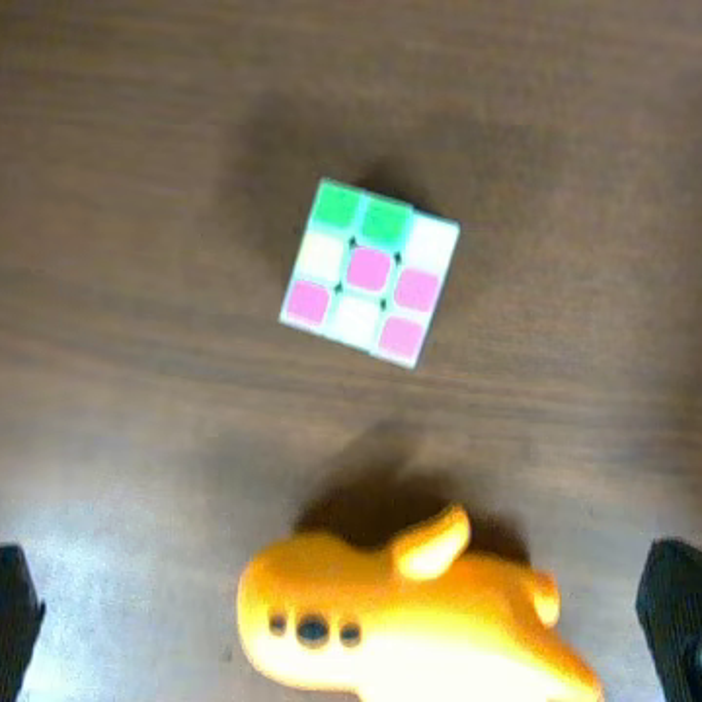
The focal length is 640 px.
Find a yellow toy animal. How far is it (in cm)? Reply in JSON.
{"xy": [410, 623], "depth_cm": 25.3}
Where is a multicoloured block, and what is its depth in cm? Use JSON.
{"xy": [375, 246], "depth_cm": 24.0}
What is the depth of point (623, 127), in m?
0.279
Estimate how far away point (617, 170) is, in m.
0.281
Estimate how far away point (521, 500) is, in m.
0.303
